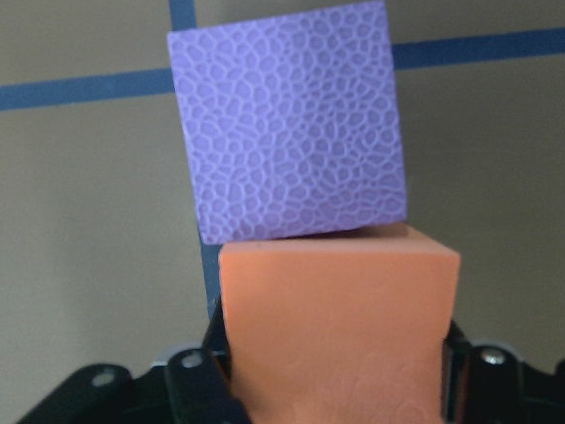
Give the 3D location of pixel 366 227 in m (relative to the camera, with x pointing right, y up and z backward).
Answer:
(0.027, -0.005, -0.149)

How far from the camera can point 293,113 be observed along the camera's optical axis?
116mm

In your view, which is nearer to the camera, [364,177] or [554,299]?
[364,177]

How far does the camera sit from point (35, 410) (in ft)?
0.309

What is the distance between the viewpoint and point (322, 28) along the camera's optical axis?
0.111 m

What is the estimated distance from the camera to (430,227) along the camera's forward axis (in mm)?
194

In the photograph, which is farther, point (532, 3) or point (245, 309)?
point (532, 3)

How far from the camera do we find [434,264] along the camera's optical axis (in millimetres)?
116

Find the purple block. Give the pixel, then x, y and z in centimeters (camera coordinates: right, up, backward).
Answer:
[286,131], at (0.1, 2.1, -11.7)

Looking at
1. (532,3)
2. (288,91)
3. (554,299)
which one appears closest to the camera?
(288,91)

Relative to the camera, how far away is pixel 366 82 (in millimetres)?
114

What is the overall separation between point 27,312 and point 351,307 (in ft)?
0.531

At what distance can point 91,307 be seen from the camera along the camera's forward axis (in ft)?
0.680

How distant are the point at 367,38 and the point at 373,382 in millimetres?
89

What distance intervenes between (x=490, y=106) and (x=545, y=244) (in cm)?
6.5

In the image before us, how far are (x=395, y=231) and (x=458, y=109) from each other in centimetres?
7.3

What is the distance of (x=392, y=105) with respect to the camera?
115 mm

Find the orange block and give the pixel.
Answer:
(337,342)

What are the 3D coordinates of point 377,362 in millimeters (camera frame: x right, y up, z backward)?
(25, -40, -120)
